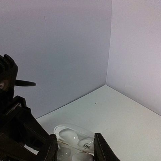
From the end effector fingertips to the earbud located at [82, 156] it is 1 in.
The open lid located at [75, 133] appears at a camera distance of 4 in.
